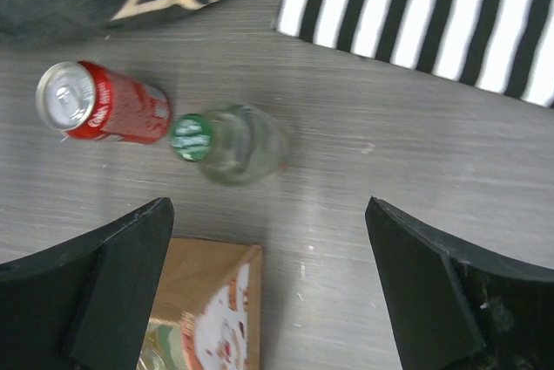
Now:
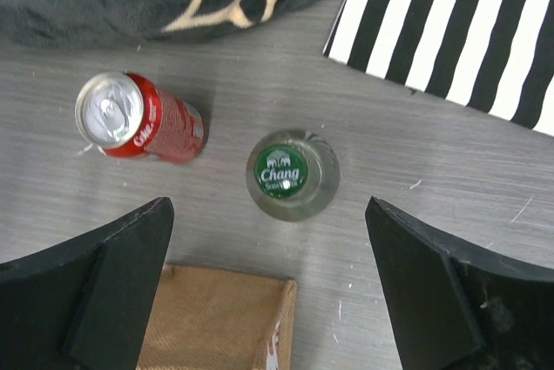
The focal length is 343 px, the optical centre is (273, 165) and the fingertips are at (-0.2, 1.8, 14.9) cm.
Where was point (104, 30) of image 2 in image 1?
[60, 24]
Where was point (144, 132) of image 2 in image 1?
[99, 114]
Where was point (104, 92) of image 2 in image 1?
[60, 80]
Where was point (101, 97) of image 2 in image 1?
[57, 85]
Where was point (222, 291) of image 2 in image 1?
[191, 257]
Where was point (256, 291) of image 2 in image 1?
[222, 256]
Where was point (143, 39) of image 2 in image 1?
[99, 29]
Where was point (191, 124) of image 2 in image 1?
[151, 105]
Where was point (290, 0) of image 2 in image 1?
out of view
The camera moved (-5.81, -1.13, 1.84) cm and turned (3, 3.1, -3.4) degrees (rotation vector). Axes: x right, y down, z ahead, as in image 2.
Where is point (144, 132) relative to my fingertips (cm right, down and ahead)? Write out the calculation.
Same point in image 1: (99, 114)
Lens distortion: small
With the camera's turn undone = (99, 114) rotated by (-3, -3.1, 3.4) degrees = (79, 120)
Shift in x = 79 - 144 = -65 px
Pixels from centre = 79 - 273 = -194 px
Depth = (focal length · move right - pixels from centre · move ahead) / shift = (343 · (-5.81) - (-194) · 1.84) / (-65) = (-1992.83 - (-356.96)) / (-65) = -1635.87 / (-65) = 25.2 cm
Right of the camera = (x - centre x) · depth / focal length = (144 - 273) · 25.2 / 343 = -9.5 cm
Down from the camera = (y - centre y) · depth / focal length = (132 - 165) · 25.2 / 343 = -2.4 cm
Offset = (right, down, depth) - fingertips = (-9.5, -2.4, 25.2) - (-0.2, 1.8, 14.9) = (-9.3, -4.2, 10.3) cm
Would the fingertips close on that exact spot? no
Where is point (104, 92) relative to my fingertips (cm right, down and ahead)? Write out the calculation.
Same point in image 1: (60, 80)
Lens distortion: small
With the camera's turn undone = (60, 80) rotated by (-3, -3.1, 3.4) degrees = (41, 83)
Shift in x = 41 - 104 = -63 px
Pixels from centre = 41 - 273 = -232 px
Depth = (focal length · move right - pixels from centre · move ahead) / shift = (343 · (-5.81) - (-232) · 1.84) / (-63) = (-1992.83 - (-426.88)) / (-63) = -1565.95 / (-63) = 24.9 cm
Right of the camera = (x - centre x) · depth / focal length = (104 - 273) · 24.9 / 343 = -12.3 cm
Down from the camera = (y - centre y) · depth / focal length = (92 - 165) · 24.9 / 343 = -5.3 cm
Offset = (right, down, depth) - fingertips = (-12.3, -5.3, 24.9) - (-0.2, 1.8, 14.9) = (-12.1, -7.1, 10.0) cm
Would the fingertips close on that exact spot? no
